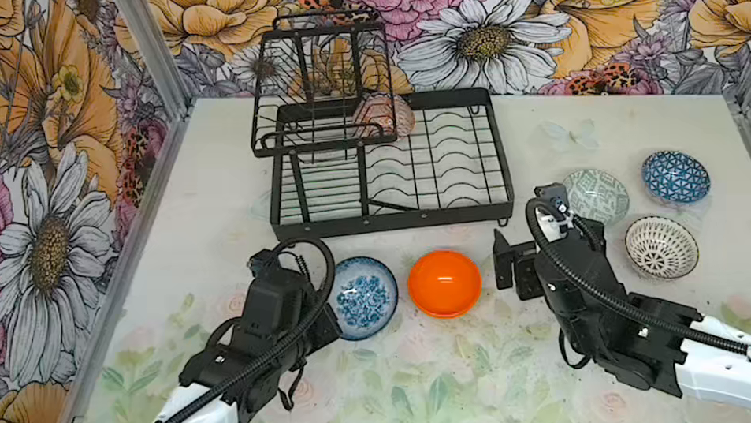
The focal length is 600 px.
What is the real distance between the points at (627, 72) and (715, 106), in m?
0.203
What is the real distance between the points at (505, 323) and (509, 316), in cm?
1.5
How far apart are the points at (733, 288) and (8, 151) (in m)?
1.078
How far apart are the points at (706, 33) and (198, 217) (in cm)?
100.8
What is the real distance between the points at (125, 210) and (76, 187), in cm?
15.1
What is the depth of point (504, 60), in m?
1.206
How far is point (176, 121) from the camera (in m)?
1.260
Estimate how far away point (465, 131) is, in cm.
115.6
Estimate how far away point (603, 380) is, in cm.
87.5
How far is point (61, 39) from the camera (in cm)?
89.1
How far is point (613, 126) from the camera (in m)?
1.218
